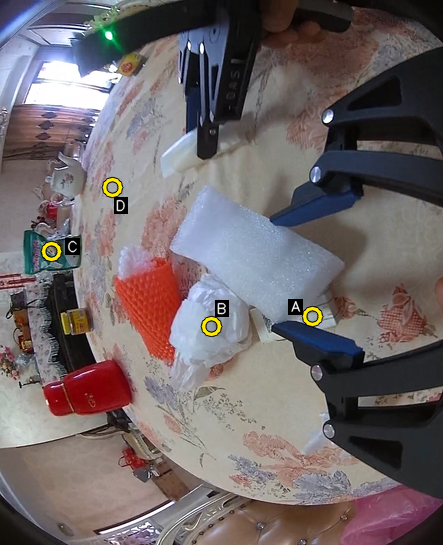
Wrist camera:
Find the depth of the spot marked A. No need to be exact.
13 centimeters.
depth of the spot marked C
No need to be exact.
55 centimeters.
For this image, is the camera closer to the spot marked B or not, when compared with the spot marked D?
Yep.
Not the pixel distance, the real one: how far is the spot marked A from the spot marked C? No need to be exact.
79 centimeters.
